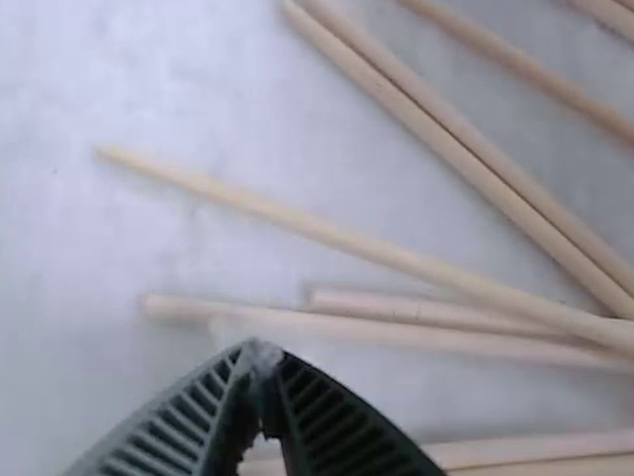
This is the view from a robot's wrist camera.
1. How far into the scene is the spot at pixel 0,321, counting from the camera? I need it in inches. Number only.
5
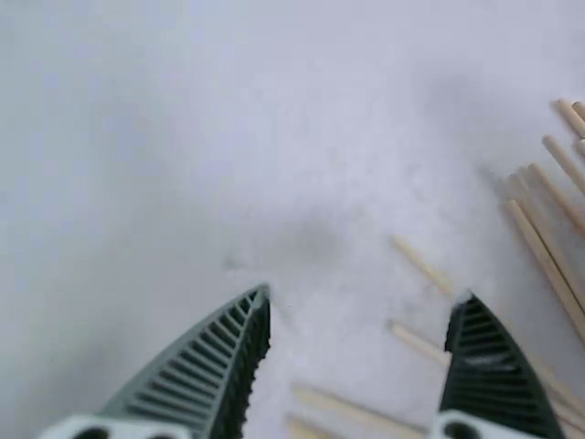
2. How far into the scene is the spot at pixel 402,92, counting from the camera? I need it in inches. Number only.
9
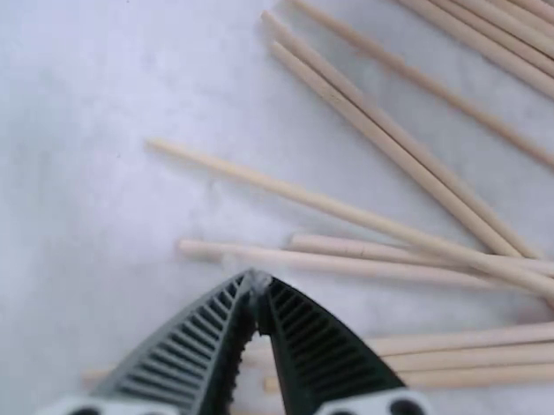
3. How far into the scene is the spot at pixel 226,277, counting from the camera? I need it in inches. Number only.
6
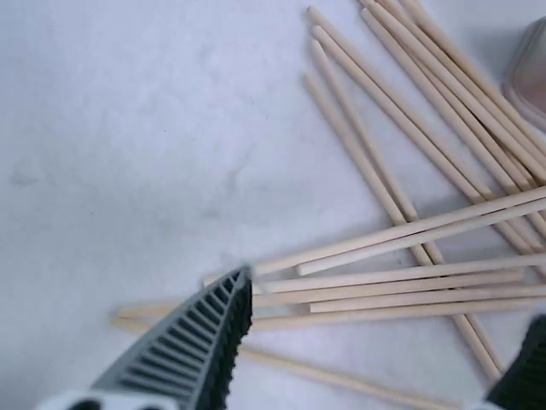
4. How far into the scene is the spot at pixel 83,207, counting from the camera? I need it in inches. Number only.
7
